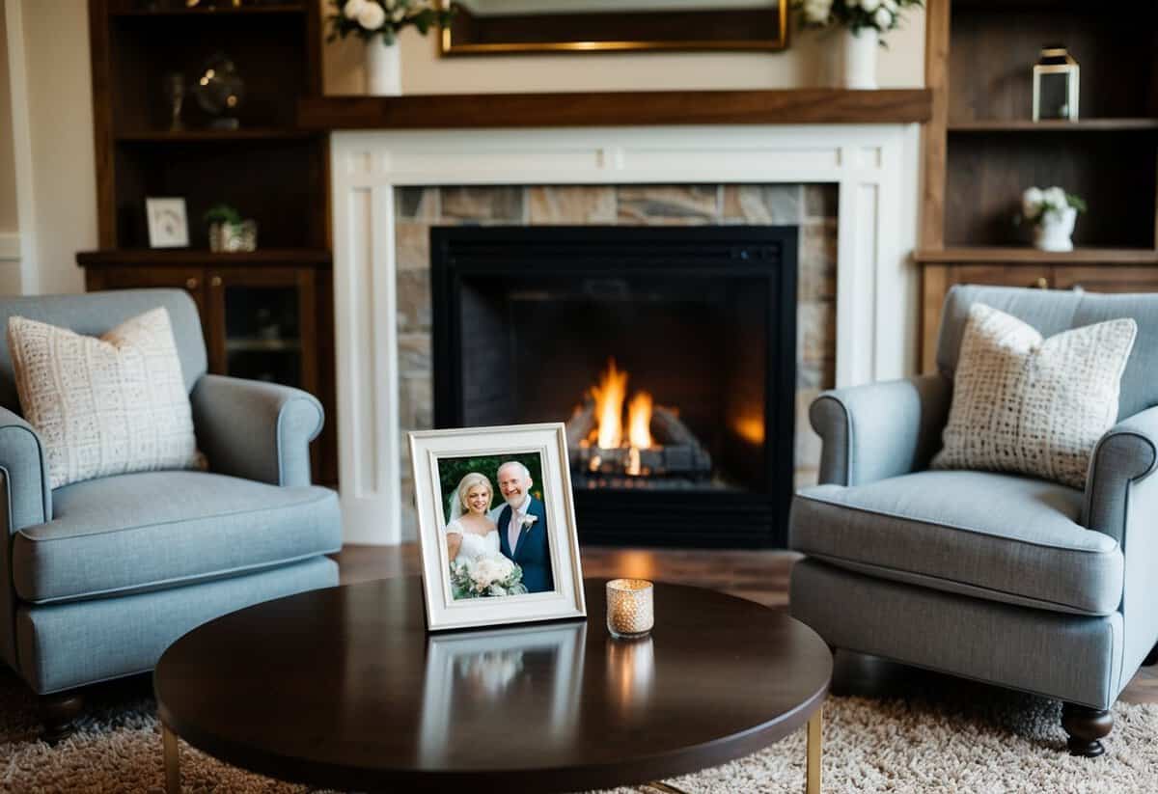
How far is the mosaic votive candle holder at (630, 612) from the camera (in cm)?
206.6
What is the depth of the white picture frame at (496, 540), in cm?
212.7
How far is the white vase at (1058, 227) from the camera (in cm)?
392.6
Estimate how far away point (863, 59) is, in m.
3.816
